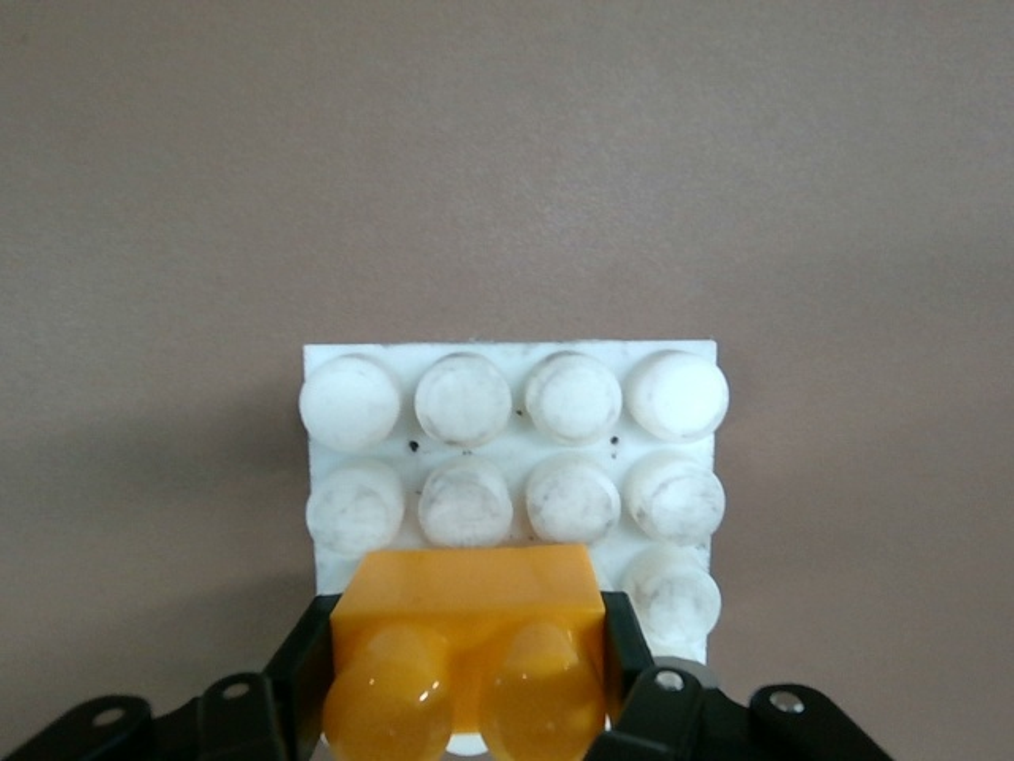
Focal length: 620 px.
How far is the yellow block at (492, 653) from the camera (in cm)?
13.8
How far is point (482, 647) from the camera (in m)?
0.135
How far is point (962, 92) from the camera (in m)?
0.190
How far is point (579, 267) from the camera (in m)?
0.189
